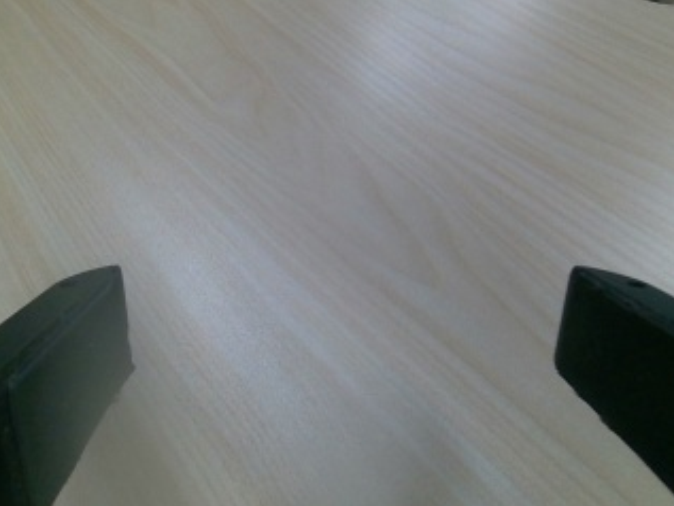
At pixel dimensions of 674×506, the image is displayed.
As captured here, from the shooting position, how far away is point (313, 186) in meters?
0.185

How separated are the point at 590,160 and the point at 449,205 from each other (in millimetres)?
72

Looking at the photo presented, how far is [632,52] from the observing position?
0.855 ft

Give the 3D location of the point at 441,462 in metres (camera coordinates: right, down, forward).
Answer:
(0.029, 0.060, 0.134)

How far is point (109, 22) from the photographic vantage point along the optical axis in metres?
0.235

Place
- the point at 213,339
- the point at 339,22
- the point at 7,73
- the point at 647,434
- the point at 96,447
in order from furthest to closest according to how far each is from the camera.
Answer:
the point at 339,22, the point at 7,73, the point at 213,339, the point at 96,447, the point at 647,434

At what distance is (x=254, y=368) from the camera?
0.467 feet

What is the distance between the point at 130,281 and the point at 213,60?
0.418 feet

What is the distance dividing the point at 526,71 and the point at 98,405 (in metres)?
0.244

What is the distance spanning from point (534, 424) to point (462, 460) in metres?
0.026

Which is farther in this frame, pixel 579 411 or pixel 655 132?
pixel 655 132

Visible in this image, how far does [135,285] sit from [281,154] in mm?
81

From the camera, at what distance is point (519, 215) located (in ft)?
0.616

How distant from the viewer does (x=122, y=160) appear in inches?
7.22

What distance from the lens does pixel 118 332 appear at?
87 millimetres

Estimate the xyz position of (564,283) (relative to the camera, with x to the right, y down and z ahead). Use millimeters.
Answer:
(81, 11, 172)

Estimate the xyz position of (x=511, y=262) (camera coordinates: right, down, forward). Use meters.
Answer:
(0.063, 0.004, 0.175)

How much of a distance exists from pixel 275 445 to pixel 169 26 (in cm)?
21.7

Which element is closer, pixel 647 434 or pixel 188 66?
pixel 647 434

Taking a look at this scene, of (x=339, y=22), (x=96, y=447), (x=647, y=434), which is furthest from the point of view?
(x=339, y=22)

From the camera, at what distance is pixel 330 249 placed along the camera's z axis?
170 millimetres

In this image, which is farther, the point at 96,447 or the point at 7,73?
the point at 7,73

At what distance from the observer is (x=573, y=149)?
0.212 meters
